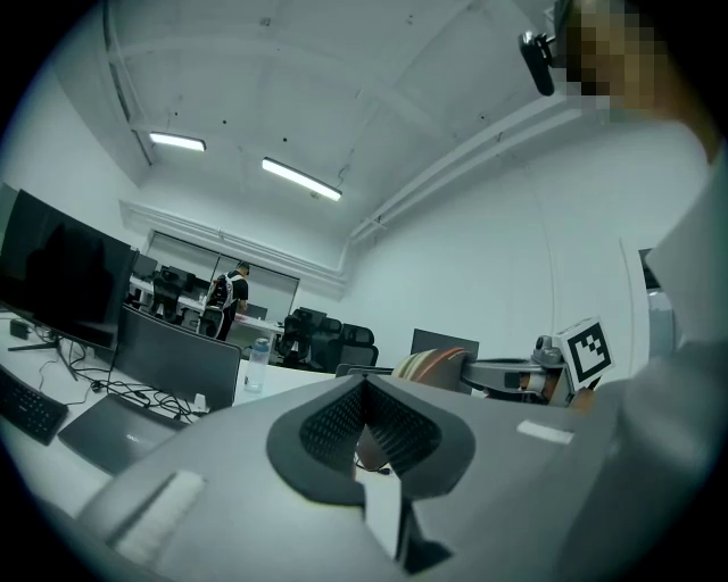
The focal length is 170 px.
How far is the surface at (469, 160) from where the picture was taken? No need to be exact.
The distance between the camera and the surface at (469, 160) comes out to 4 feet.
Of the surface at (487, 384) and the surface at (371, 141), which one is farther from the camera?
Of the surface at (371, 141) and the surface at (487, 384), the one farther from the camera is the surface at (371, 141).
Give me the depth of the surface at (342, 244). No need to be exact.
Along the camera's viewing axis, the surface at (342, 244) is 12 feet out.
